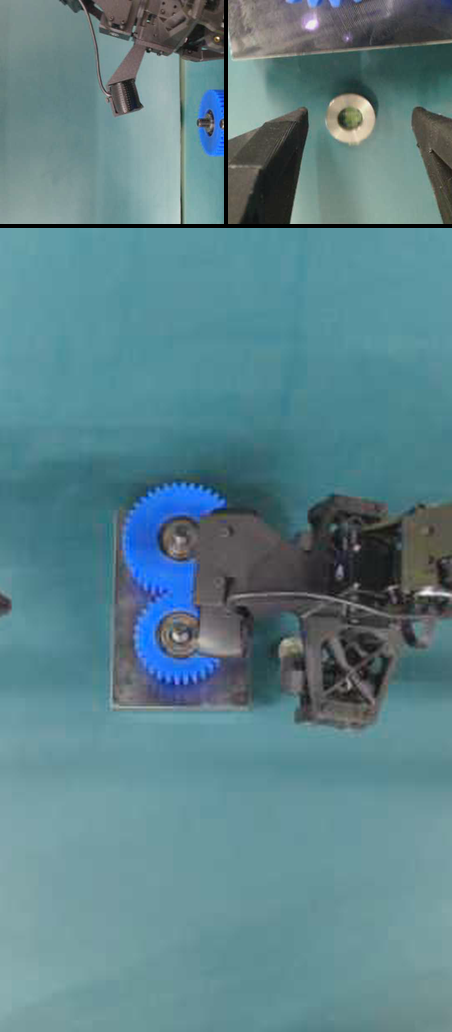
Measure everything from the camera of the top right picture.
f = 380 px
What's the distance between the washer located at 351,118 and the metal base plate located at 385,21?

Taking depth into account, the washer located at 351,118 and the metal base plate located at 385,21 are 5.4 cm apart.

depth check: the washer located at 351,118 vs the metal base plate located at 385,21, which is farther

Comparing how far the washer located at 351,118 and the metal base plate located at 385,21 are from the camera, the farther is the washer.

Between the spot at 400,191 and the spot at 240,44, which is nearer the lens?

Between the spot at 240,44 and the spot at 400,191, the one closer to the camera is the spot at 240,44.

distance from camera to the spot at 312,29?

Relative to the camera, the spot at 312,29 sits at a depth of 15.0 cm.

quick q: the spot at 310,219 farther from cam than the spot at 244,0?

Yes.

